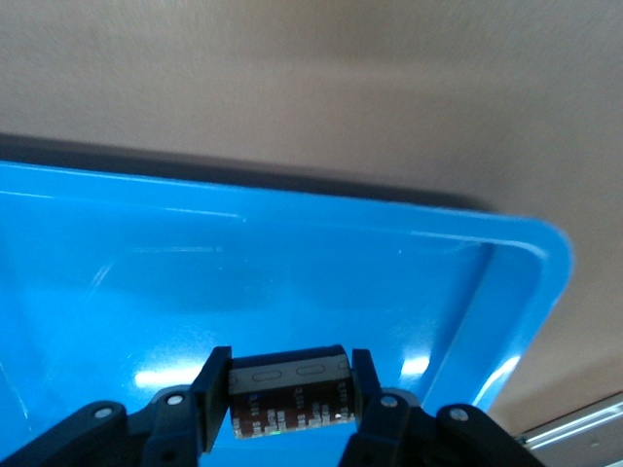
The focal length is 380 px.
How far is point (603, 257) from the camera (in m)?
0.218
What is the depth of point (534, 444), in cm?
30.5
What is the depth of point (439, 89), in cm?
16.4
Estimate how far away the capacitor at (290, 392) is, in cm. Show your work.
Physical span ≈ 2.9 cm
Opposite edges: (285, 353), (295, 430)
Apparent span = √((295 - 285)² + (430 - 353)²) = 78 px
Depth = focal length × physical span / apparent span = 380 × 2.9 / 78 = 14.1 cm
